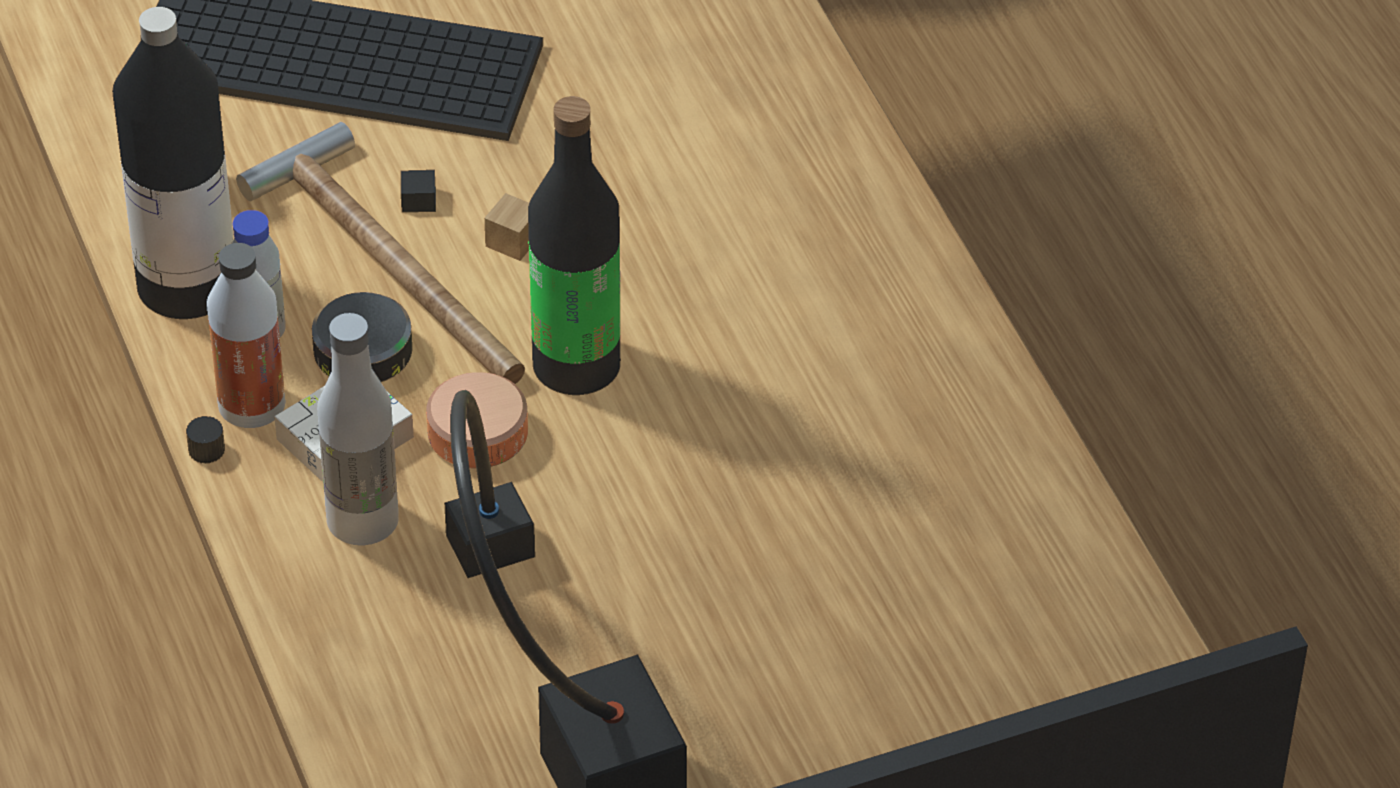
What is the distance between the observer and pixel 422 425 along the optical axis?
3.690m

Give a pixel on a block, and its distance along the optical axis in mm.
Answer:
[508, 227], 3799 mm

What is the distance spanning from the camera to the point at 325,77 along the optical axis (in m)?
3.957

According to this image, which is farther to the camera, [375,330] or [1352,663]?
[1352,663]

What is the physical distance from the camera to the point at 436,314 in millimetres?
3755

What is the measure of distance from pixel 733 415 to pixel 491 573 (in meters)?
0.547

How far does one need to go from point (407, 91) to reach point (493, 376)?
0.380m

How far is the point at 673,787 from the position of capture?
11.096 feet

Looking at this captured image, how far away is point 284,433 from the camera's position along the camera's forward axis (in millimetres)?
3656

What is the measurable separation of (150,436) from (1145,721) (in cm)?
163.7

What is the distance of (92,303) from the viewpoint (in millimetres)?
4808

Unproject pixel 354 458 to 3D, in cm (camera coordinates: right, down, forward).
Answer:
(-27.9, 5.2, 351.9)

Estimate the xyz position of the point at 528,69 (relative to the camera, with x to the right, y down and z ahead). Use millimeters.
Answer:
(-156, -295, 3966)

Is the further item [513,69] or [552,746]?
[513,69]

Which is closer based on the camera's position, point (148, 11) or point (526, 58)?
point (148, 11)

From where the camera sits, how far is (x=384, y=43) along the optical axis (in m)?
3.986

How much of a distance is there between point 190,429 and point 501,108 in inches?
18.50

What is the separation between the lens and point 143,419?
4.693m

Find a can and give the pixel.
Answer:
(495, 412)
